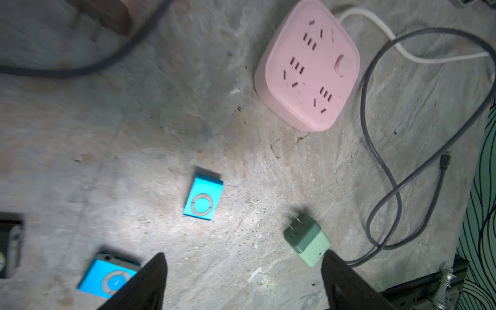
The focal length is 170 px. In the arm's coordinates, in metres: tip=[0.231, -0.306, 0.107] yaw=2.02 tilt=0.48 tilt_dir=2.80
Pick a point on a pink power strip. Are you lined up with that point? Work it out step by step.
Pink power strip: pixel (309, 66)
Where the gripper would land: (215, 200)
Gap right in the image ≈ 0.091 m
Gap up in the image ≈ 0.122 m
Image right, in the arm's axes = (cos(yaw), sin(yaw)) = (cos(2.02), sin(2.02)) = (-0.434, 0.901)
Image up, in the arm's axes = (-sin(yaw), cos(yaw)) = (-0.901, -0.434)
Move = gap right · image right + gap up · image up = 0.091 · (-0.434, 0.901) + 0.122 · (-0.901, -0.434) = (-0.149, 0.029) m
Goal = tip + move = (0.231, -0.306) + (-0.149, 0.029) = (0.082, -0.277) m
Length of the move = √((-0.149)² + 0.029²) = 0.152 m
Lined up (within 0.02 m)? 0.152 ≥ 0.02, so no
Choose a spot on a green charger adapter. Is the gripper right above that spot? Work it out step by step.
Green charger adapter: pixel (305, 237)
Where the gripper would land: (215, 200)
Gap right in the image ≈ 0.102 m
Gap up in the image ≈ -0.051 m
Image right, in the arm's axes = (cos(yaw), sin(yaw)) = (cos(2.02), sin(2.02)) = (-0.434, 0.901)
Image up, in the arm's axes = (-sin(yaw), cos(yaw)) = (-0.901, -0.434)
Move = gap right · image right + gap up · image up = 0.102 · (-0.434, 0.901) + (-0.051) · (-0.901, -0.434) = (0.002, 0.114) m
Goal = tip + move = (0.231, -0.306) + (0.002, 0.114) = (0.233, -0.192) m
Length of the move = √(0.002² + 0.114²) = 0.114 m
Lined up (within 0.02 m)? 0.114 ≥ 0.02, so no
